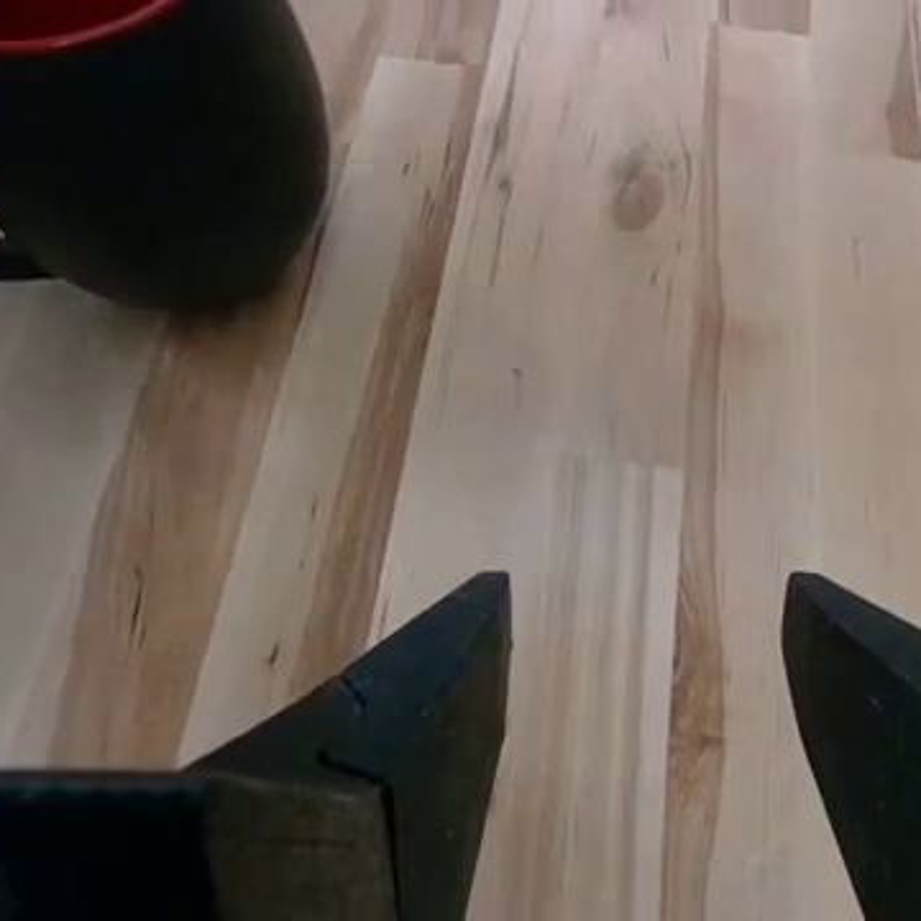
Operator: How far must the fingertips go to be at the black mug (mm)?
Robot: 184 millimetres
